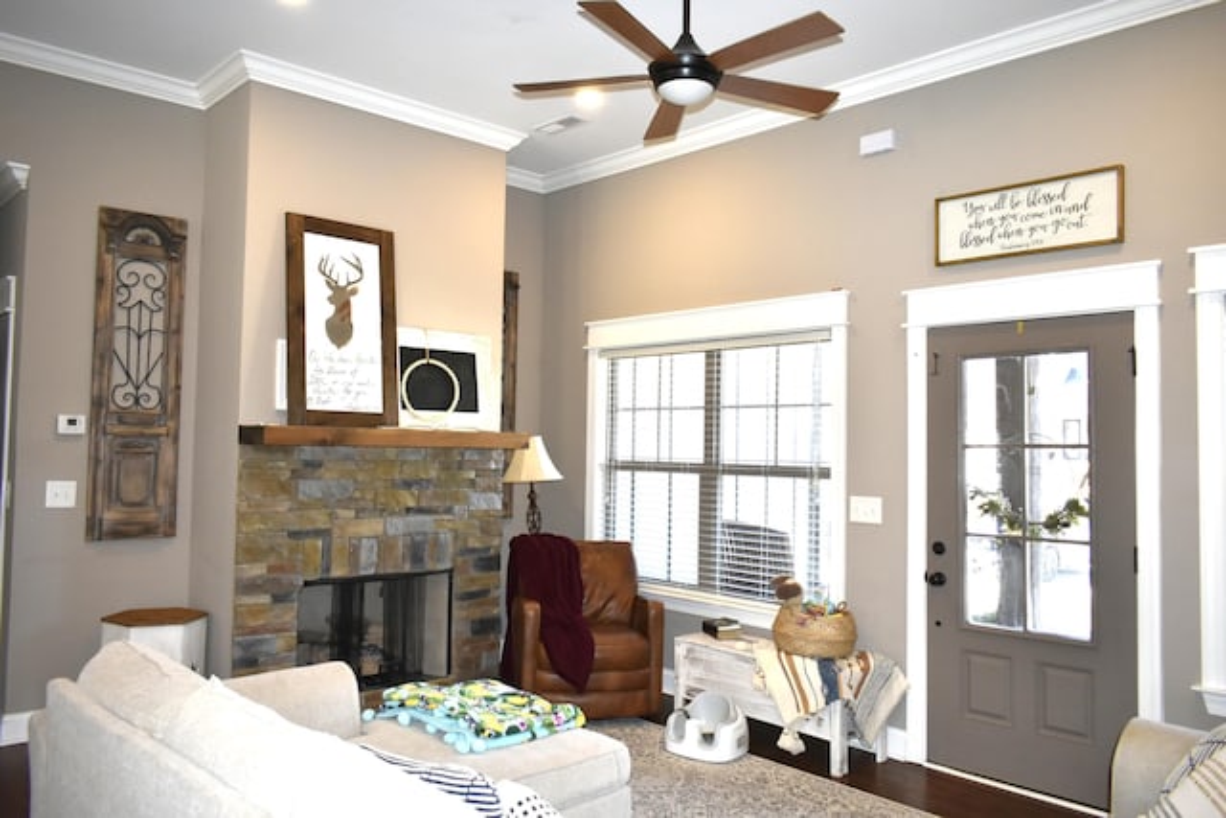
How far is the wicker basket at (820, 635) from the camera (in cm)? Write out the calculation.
Endpoints: (771, 628), (858, 637)
Physical span: about 38.1 cm
Apparent span = sqrt((858 - 771)^2 + (637 - 628)^2) = 87 px
Focal length: about 940 px
Depth = focal length * physical span / apparent span = 940 * 38.1 / 87 = 411.7 cm
